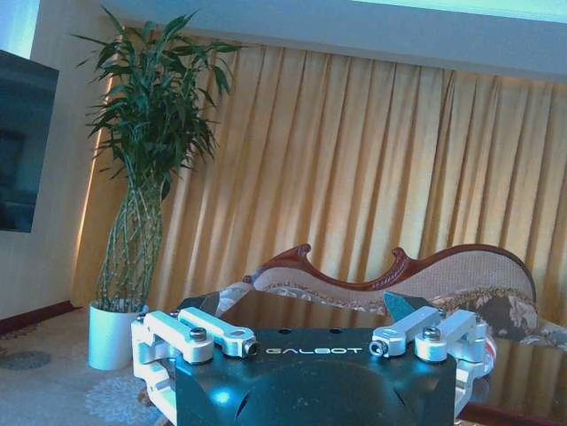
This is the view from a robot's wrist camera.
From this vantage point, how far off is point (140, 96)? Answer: 197 cm
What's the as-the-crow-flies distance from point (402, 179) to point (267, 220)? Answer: 107 cm
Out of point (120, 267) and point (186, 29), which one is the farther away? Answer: point (186, 29)
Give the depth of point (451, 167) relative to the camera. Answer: 262 cm
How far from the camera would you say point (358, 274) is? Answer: 264 cm
